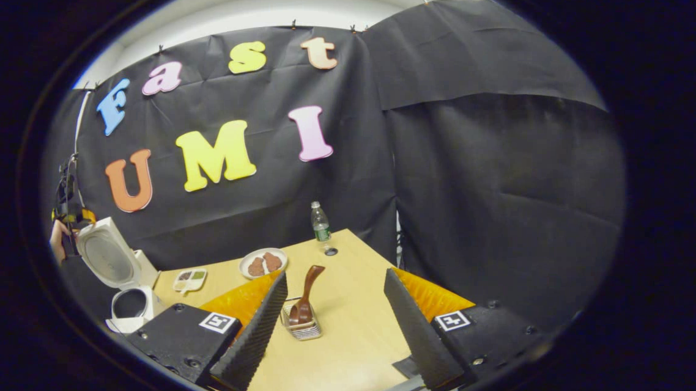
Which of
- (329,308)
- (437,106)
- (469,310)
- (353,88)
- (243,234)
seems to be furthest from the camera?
(353,88)

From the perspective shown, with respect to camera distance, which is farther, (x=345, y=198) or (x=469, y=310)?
(x=345, y=198)

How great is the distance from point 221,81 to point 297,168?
0.684m

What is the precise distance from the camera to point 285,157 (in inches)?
34.19

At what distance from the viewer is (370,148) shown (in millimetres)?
1032

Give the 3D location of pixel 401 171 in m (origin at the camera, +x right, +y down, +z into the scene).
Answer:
(0.296, -0.150, 1.050)

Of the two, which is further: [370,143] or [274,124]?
[370,143]

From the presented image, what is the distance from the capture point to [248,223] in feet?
2.672

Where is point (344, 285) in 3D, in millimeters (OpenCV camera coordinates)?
(-5, 307, 534)

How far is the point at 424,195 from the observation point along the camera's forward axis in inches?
36.99

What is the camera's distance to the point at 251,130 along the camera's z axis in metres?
0.795

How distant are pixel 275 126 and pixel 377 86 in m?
0.666

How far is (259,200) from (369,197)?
0.576 meters

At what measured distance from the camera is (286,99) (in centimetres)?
84.7

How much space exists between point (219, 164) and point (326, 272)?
2.296ft

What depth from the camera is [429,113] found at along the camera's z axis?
78.5 centimetres

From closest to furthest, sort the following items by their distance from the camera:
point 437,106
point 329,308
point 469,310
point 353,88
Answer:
point 469,310 → point 329,308 → point 437,106 → point 353,88

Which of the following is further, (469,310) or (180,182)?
(180,182)

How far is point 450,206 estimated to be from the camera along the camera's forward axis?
2.668 ft

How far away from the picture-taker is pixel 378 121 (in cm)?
103.3

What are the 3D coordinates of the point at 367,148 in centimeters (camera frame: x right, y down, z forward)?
(10.6, -28.8, 102.6)

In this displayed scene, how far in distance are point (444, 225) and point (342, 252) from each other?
1.690ft

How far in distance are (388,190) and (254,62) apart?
1129 mm
